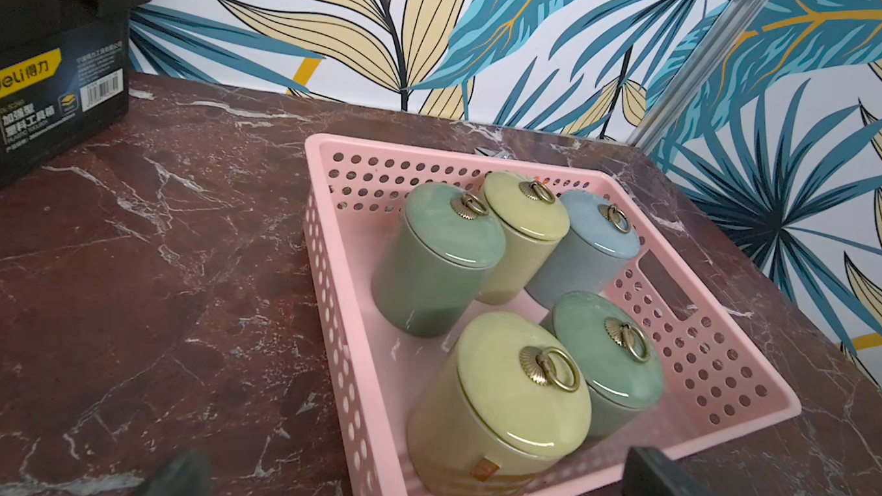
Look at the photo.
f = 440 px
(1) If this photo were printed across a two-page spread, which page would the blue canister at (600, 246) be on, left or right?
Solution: right
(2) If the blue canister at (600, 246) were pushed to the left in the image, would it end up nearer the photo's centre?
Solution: yes
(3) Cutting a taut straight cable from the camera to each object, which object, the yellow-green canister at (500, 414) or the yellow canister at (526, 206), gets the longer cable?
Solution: the yellow canister
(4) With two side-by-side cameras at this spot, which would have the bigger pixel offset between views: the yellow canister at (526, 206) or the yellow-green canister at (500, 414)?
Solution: the yellow-green canister
